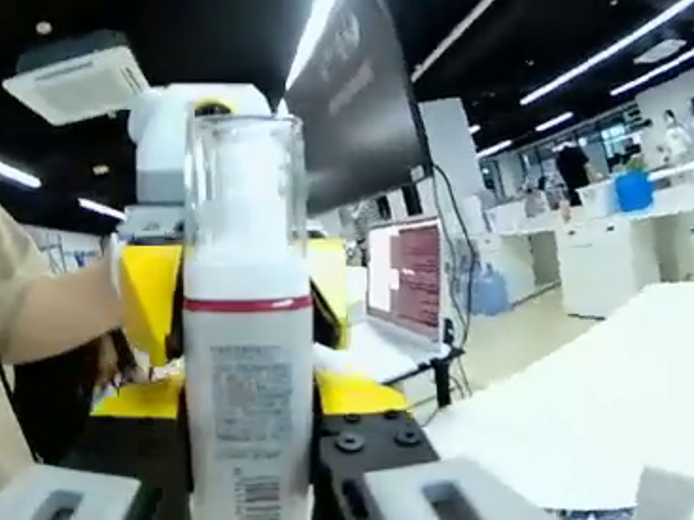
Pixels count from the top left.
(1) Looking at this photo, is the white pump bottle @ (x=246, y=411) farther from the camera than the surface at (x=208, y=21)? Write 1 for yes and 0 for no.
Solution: 0
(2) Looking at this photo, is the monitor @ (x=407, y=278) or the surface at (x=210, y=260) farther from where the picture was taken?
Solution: monitor @ (x=407, y=278)
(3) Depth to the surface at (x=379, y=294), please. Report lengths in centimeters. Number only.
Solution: 92.8
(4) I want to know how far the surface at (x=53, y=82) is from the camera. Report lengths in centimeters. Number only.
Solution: 188.9
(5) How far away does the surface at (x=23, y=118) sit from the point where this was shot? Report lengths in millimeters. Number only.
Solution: 2457
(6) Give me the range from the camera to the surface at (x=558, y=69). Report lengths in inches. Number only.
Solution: 172.9
